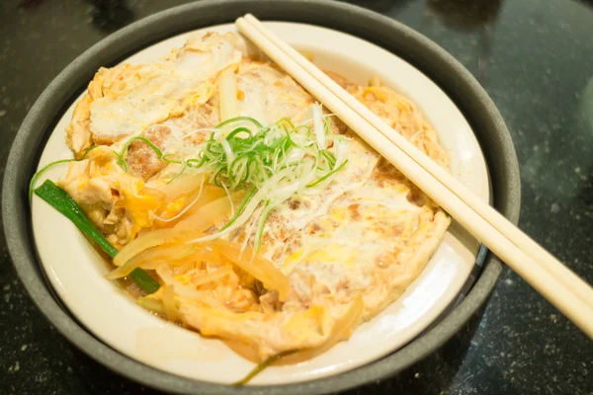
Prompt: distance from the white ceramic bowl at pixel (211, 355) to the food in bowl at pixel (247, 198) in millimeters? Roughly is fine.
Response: 67 millimeters

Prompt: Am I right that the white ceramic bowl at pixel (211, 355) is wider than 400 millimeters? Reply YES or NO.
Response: NO

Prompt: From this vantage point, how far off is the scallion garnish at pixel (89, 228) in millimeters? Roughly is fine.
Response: 282 millimeters

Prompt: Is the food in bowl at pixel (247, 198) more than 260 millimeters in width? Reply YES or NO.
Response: NO

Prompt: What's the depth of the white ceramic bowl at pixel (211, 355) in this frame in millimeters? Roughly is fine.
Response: 244 millimeters

